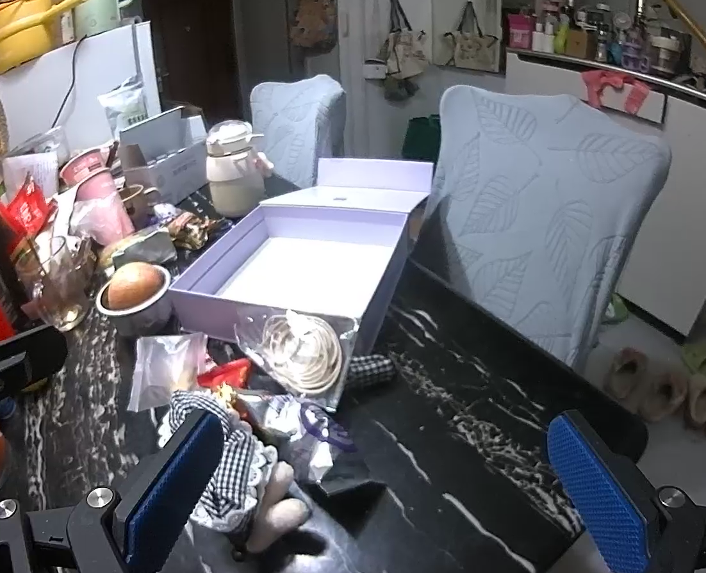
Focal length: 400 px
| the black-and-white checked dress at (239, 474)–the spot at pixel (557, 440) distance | 0.192m |
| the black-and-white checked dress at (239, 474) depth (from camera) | 0.218m |
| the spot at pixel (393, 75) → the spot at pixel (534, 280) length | 1.839m |
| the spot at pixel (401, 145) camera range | 2.375m |
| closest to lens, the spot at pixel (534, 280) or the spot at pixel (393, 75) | the spot at pixel (534, 280) |
